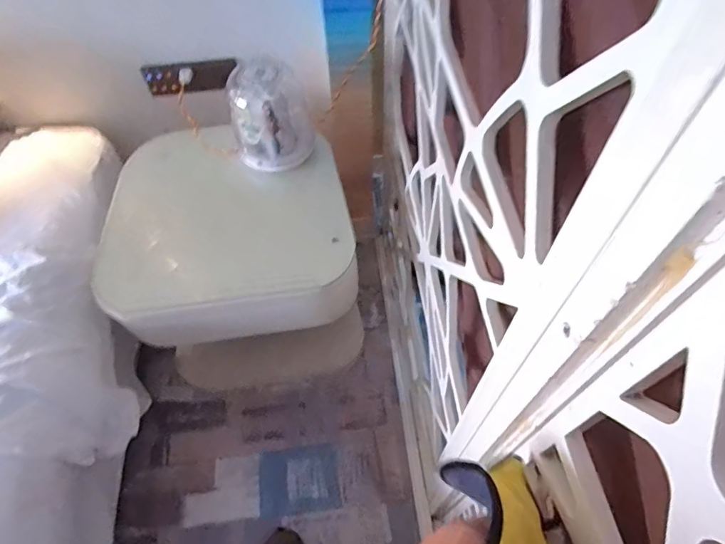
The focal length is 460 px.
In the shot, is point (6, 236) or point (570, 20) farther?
point (6, 236)

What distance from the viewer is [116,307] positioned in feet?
3.023

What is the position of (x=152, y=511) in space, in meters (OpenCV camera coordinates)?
(-0.565, 0.645, 1.247)

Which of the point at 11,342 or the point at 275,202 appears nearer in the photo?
the point at 11,342

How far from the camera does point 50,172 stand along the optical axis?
46.45 inches

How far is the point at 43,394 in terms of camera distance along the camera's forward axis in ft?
2.890

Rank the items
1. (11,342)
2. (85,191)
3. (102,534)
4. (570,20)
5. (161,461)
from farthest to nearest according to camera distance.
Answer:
(161,461)
(85,191)
(102,534)
(11,342)
(570,20)

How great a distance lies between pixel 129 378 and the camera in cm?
115.8

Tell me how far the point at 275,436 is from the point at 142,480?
0.383 m

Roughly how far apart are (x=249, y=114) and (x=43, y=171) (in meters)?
0.591

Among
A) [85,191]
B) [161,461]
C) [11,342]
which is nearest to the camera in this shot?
[11,342]

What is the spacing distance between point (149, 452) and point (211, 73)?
1.078 metres

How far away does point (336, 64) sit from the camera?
3.699ft

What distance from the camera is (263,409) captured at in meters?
1.392

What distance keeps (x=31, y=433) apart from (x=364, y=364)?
0.844m

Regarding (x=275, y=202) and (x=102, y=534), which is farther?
(x=275, y=202)

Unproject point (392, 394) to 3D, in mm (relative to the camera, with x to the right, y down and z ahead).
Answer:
(88, 362, 1373)

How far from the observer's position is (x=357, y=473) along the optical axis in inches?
50.54

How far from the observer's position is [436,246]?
87.4 cm

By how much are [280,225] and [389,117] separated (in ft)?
1.445

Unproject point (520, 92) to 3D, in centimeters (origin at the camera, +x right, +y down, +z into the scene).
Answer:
(13.8, -15.7, 40.6)

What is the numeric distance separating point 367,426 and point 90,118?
1290 mm

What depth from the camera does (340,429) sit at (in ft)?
4.417
